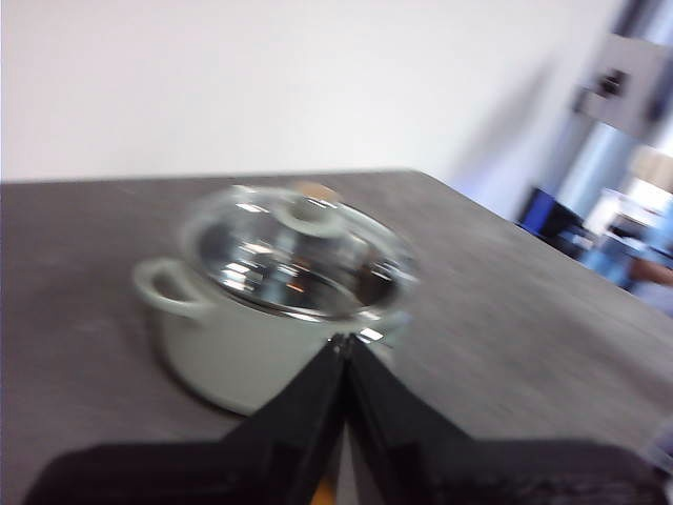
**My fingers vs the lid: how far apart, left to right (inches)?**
My estimate is 2.0 inches to the left.

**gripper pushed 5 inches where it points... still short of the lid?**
Yes.

